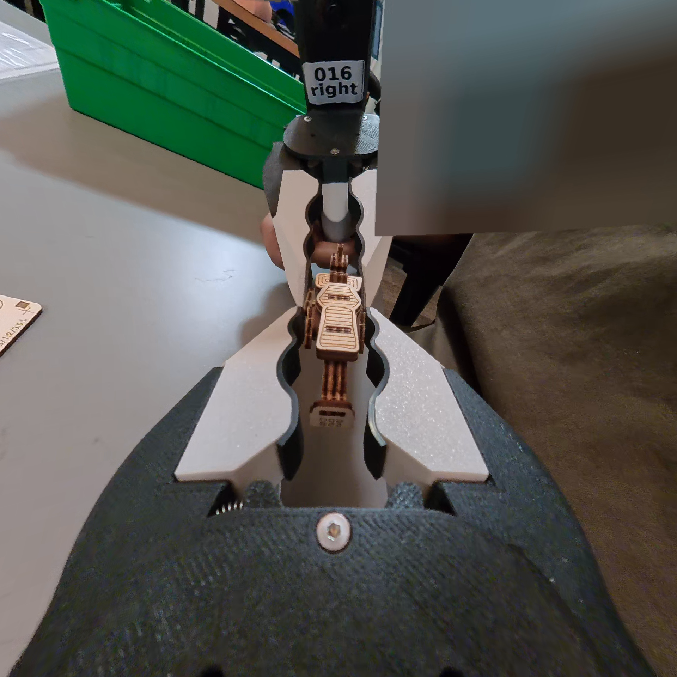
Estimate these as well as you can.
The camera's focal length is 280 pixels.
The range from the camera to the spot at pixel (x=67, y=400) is 0.14 m.
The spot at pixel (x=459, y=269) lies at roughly 0.26 m from the camera.
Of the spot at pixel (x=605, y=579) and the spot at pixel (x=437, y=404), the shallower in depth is the spot at pixel (x=437, y=404).
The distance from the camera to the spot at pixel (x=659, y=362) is 0.12 m.
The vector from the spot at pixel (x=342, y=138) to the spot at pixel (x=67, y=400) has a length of 0.22 m.
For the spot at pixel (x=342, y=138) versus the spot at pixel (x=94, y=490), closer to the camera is the spot at pixel (x=94, y=490).
